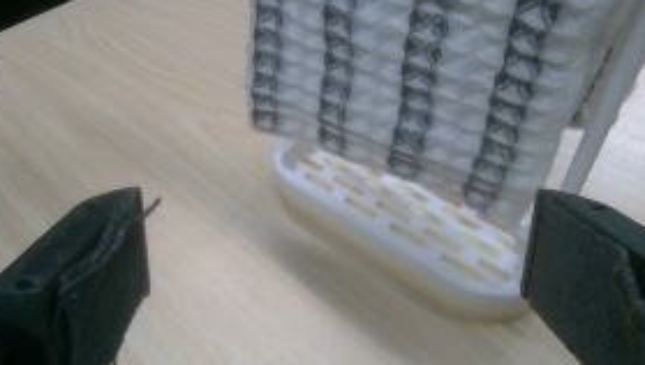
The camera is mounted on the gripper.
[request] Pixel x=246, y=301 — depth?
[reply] 26.1 cm
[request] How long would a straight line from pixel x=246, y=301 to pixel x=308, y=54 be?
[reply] 13.0 cm
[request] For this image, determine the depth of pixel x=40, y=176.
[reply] 33.1 cm
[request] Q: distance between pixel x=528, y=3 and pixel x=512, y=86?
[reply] 3.2 cm
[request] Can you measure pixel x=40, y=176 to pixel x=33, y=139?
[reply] 4.4 cm
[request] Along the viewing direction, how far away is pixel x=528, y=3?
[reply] 15.6 cm
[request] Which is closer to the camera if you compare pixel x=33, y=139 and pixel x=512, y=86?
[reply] pixel x=512, y=86
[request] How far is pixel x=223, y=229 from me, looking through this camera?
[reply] 29.5 cm
